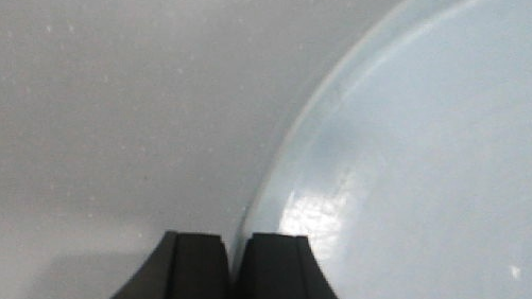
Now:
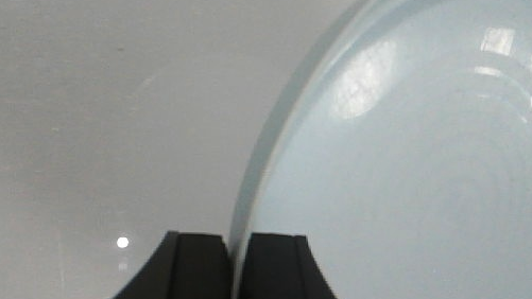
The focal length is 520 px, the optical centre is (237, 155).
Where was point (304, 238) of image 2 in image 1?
moved
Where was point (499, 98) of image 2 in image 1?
out of view
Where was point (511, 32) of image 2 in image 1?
out of view
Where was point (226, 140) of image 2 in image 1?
out of view
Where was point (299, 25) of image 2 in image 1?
out of view
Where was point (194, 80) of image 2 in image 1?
out of view
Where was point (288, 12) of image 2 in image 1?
out of view
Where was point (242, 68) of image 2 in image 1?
out of view
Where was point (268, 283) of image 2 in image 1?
on the gripper
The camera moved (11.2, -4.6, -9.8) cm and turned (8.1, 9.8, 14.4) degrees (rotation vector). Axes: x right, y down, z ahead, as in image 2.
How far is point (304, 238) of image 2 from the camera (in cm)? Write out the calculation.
Same point in image 1: it moved, so can't triangulate
Depth ~ 11.5 cm
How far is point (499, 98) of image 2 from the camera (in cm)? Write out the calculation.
Same point in image 1: out of view, so can't triangulate
Depth ~ 16.2 cm
